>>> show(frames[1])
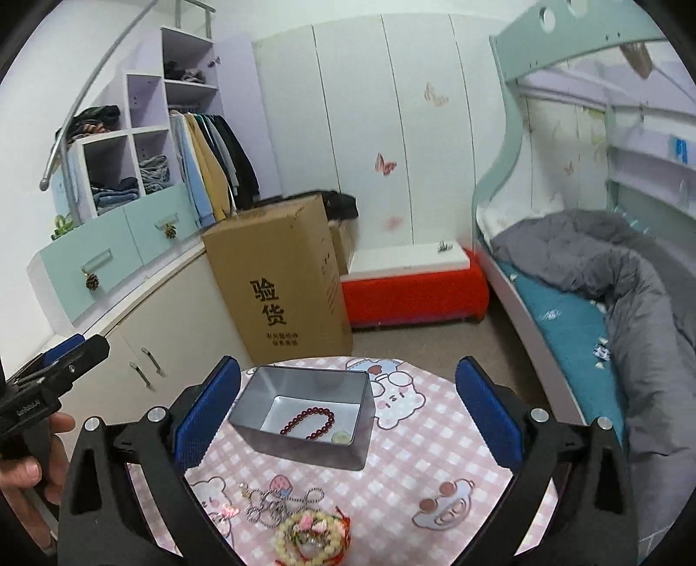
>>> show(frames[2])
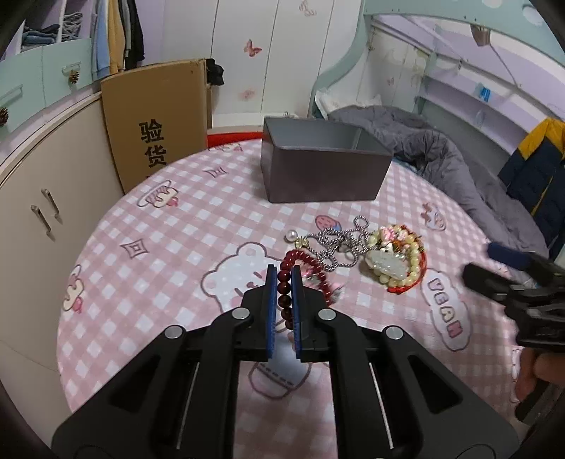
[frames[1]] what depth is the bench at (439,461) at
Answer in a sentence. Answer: Its depth is about 227 mm.
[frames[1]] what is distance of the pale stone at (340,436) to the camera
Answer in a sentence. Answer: It's roughly 277 mm from the lens.
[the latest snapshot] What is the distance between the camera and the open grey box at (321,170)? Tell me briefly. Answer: 222 mm, roughly.
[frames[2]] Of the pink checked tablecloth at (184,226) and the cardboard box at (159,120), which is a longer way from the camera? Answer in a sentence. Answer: The cardboard box is the farther one.
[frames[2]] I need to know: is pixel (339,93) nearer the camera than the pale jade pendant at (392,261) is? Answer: No.
